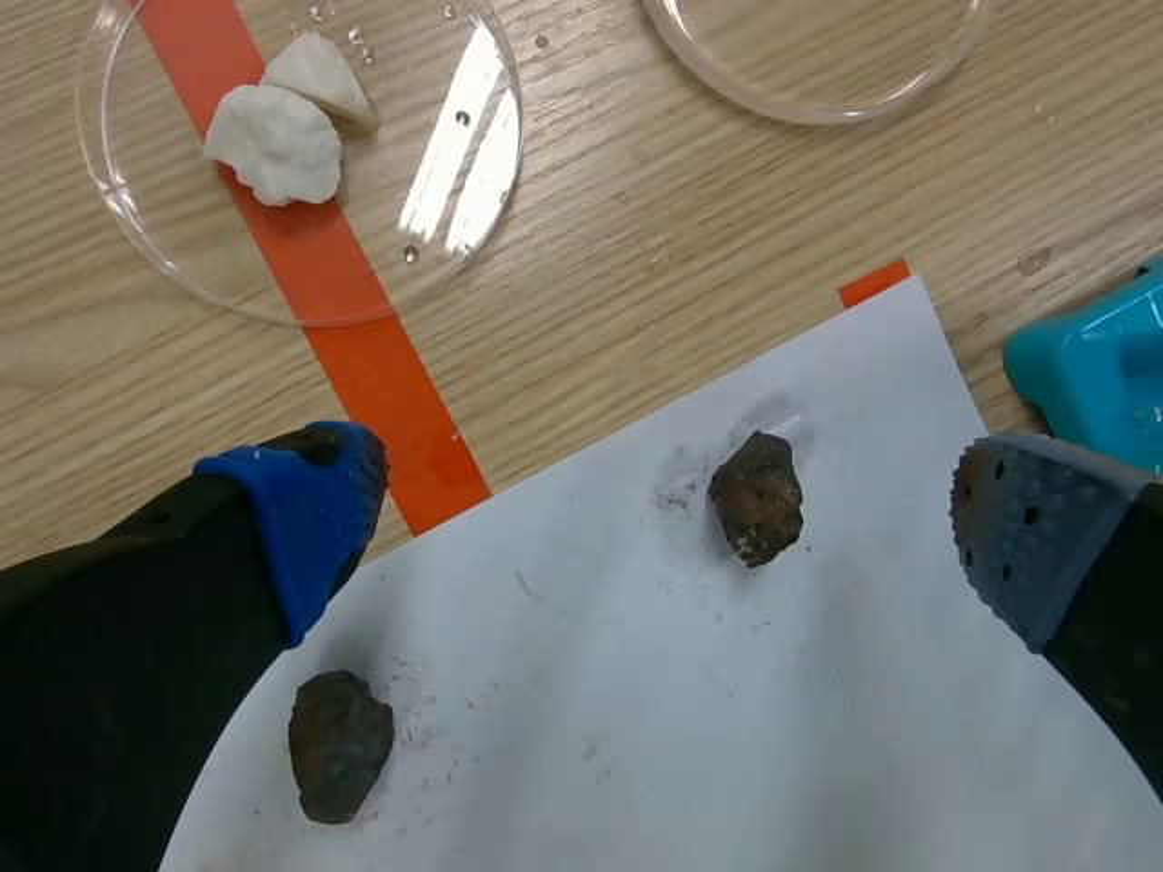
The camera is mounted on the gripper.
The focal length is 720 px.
For someone standing behind the camera and looking the same way, is the petri dish at (x=182, y=237) to their right or left?
Options: left | right
left
If the wrist turned the camera toward the petri dish at (x=182, y=237), would it be turning right or left?
Options: right | left
left
